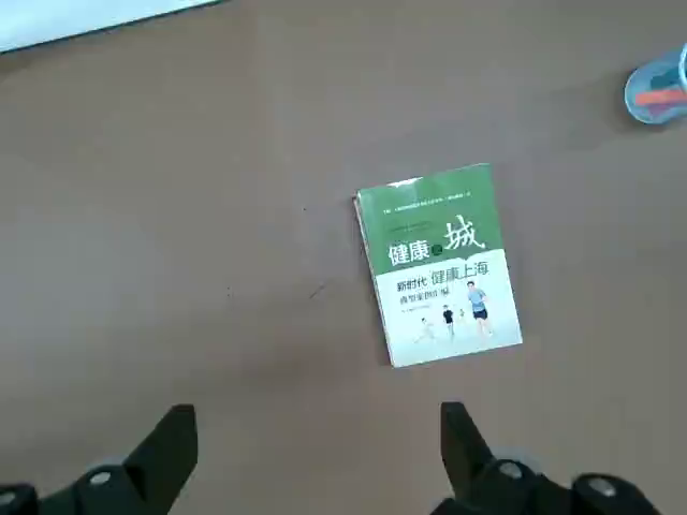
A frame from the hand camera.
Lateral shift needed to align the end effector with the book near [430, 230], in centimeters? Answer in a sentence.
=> The off-center distance of the book from the gripper centerline is 11.9 centimetres right.
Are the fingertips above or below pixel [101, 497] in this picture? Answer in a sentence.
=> In the picture, the fingertips are above pixel [101, 497].
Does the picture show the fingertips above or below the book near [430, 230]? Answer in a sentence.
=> The fingertips appear below the book near [430, 230] in the picture.
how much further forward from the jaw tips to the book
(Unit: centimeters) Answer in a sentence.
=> Moving straight along its axis, the tool tip reaches the level of the book after 39.3 centimetres.
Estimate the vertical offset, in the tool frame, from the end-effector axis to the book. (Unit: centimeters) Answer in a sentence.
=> In the end effector's frame, the book's up/down displacement from the approach line is 4.8 centimetres up.
